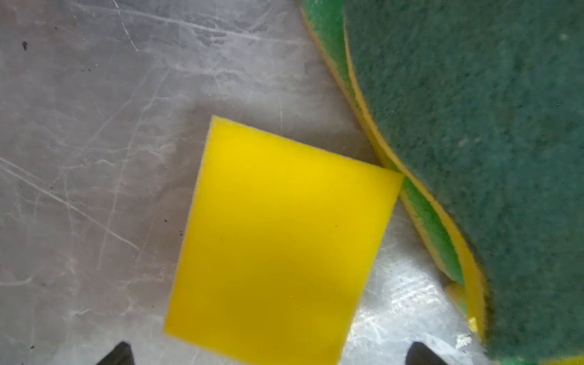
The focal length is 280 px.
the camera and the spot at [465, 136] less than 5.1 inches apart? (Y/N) Y.
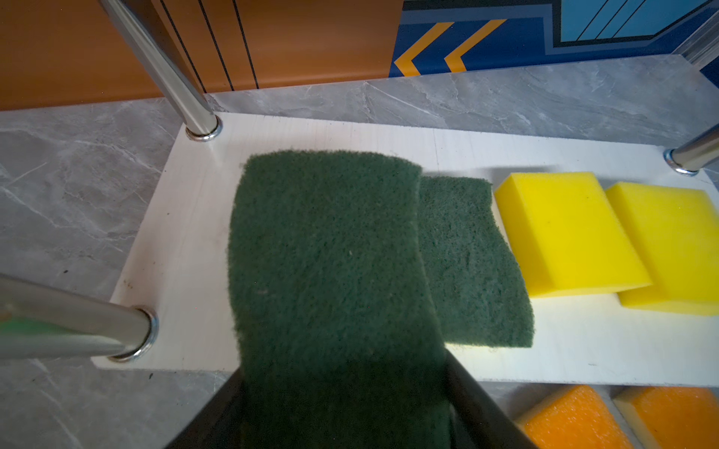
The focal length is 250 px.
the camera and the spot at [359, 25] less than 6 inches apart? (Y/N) N.
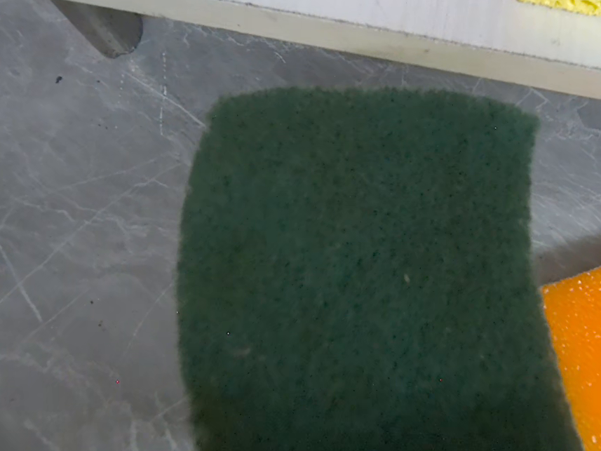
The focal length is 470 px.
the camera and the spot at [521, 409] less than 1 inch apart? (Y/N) N.
